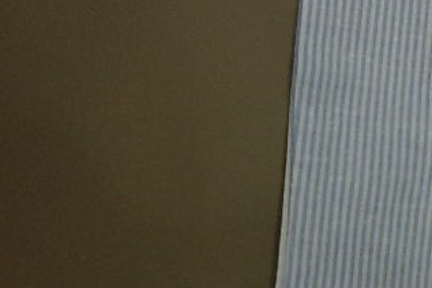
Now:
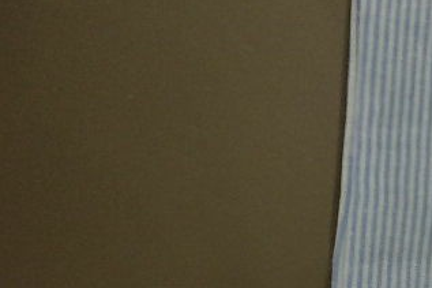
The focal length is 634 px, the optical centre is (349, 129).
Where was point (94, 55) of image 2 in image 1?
[52, 222]
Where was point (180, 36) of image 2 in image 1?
[130, 205]
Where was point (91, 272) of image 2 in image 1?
out of view
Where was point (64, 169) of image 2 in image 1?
out of view
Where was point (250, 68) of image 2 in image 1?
[192, 234]
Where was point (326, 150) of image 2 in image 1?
out of view
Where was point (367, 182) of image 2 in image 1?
out of view
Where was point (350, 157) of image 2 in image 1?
out of view
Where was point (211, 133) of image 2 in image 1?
out of view
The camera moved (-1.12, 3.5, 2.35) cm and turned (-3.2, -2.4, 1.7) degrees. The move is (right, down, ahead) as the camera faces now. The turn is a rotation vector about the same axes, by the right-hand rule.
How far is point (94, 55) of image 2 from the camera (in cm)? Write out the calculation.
In image 1: (52, 222)
Lens distortion: small
Without the rotation = (52, 222) rotated by (3.2, 2.4, -1.7) degrees = (88, 193)
Disparity in y = 193 - 55 = 138 px
Pixels from centre = 193 - 129 = 64 px
Depth = (focal length * move down - pixels from centre * move ahead) / disparity = (634 * 3.5 - 64 * 2.35) / 138 = (2219 - 150.4) / 138 = 2068.6 / 138 = 15.0 cm
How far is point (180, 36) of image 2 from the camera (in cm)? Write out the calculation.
In image 1: (130, 205)
Lens distortion: small
Without the rotation = (130, 205) rotated by (3.2, 2.4, -1.7) degrees = (162, 174)
Disparity in y = 174 - 36 = 138 px
Pixels from centre = 174 - 129 = 45 px
Depth = (focal length * move down - pixels from centre * move ahead) / disparity = (634 * 3.5 - 45 * 2.35) / 138 = (2219 - 105.75) / 138 = 2113.25 / 138 = 15.3 cm
